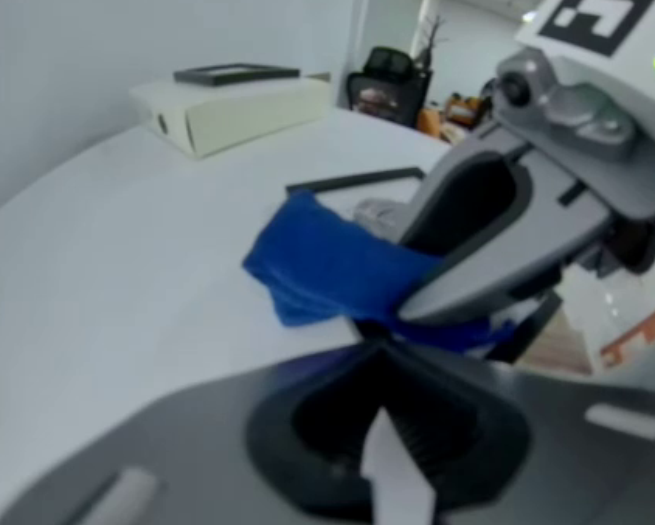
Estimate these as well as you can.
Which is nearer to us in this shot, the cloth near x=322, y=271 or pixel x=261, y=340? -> The cloth near x=322, y=271.
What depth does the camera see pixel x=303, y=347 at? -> 12.7 cm.
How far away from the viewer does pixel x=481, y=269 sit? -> 7.8 cm.
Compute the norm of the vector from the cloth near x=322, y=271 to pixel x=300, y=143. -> 23.9 cm.
